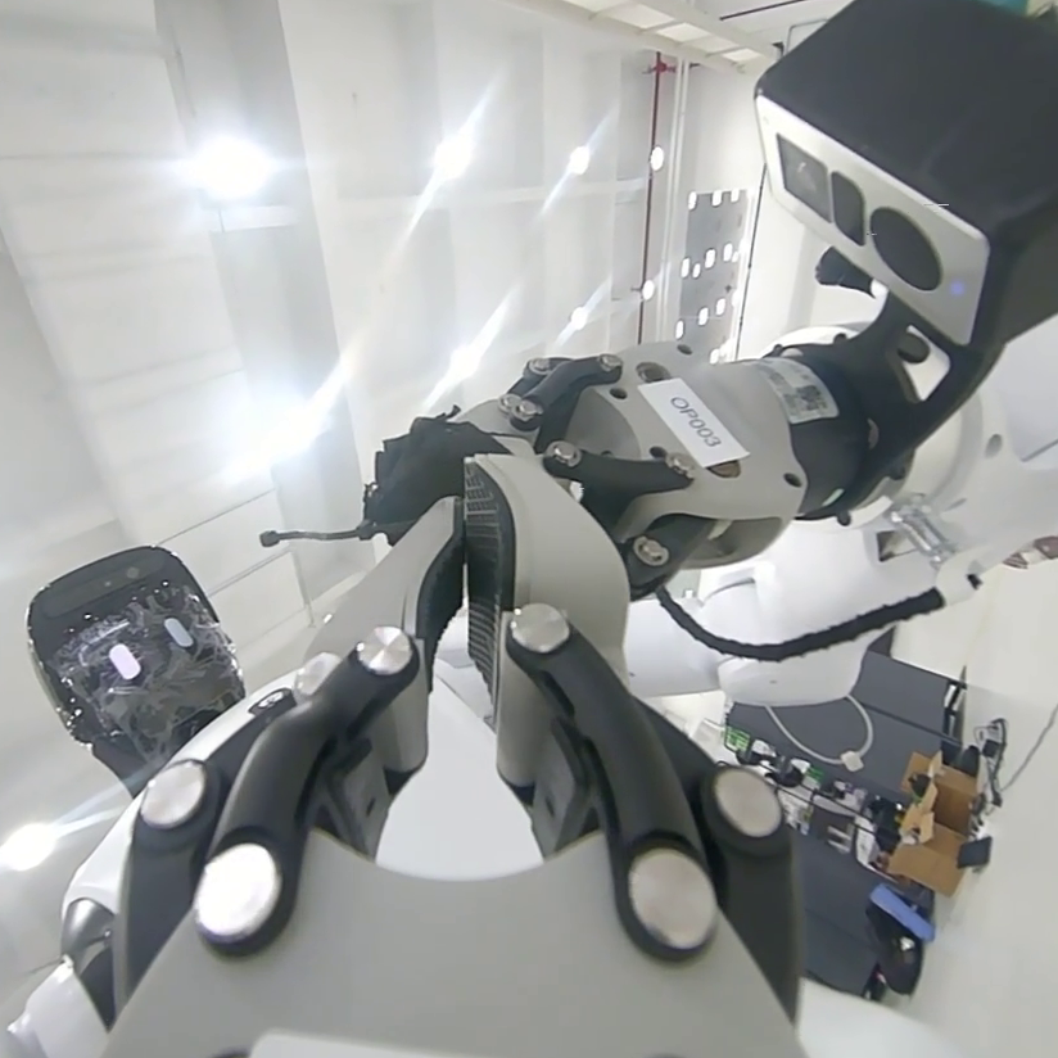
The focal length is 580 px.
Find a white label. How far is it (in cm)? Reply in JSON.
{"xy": [708, 441], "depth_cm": 16.3}
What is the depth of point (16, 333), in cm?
409.9
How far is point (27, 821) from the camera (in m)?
4.281
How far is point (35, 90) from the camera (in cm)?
376.0
